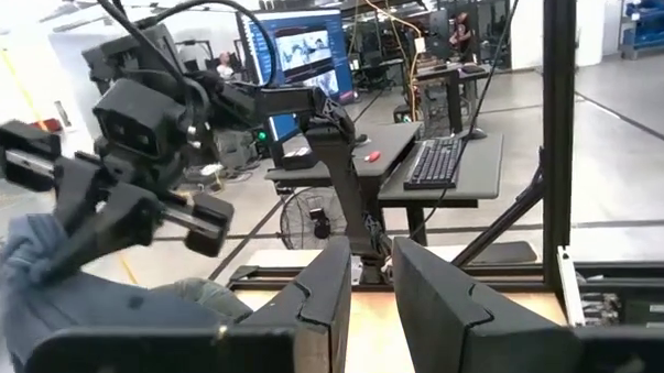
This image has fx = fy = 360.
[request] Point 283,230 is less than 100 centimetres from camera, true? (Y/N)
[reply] N
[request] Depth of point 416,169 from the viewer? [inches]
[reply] Approximately 48.8 inches
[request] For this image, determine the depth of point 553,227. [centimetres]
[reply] Approximately 65.6 centimetres
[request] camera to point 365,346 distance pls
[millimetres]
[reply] Approximately 676 millimetres
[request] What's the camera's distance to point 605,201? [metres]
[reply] Approximately 2.676 metres
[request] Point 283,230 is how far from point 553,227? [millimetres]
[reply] Approximately 1899 millimetres
